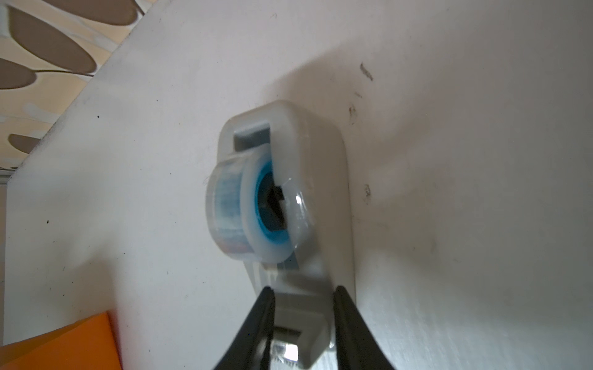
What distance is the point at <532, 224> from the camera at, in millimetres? About 89mm.
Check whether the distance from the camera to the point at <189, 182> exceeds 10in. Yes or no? No.
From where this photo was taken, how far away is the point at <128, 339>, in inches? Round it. About 9in.
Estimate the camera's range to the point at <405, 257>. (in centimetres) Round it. About 11cm.
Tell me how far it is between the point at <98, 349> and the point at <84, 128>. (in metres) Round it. About 0.29m.
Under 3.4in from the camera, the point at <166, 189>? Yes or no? No.
